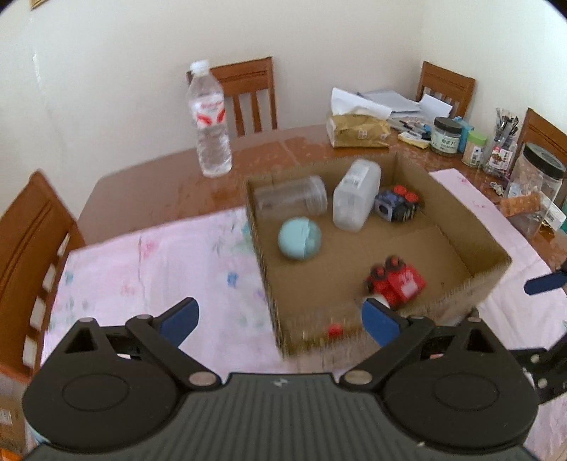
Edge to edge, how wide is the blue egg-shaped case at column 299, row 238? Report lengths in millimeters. 50 millimeters
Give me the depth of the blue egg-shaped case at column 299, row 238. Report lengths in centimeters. About 29.9 centimeters.
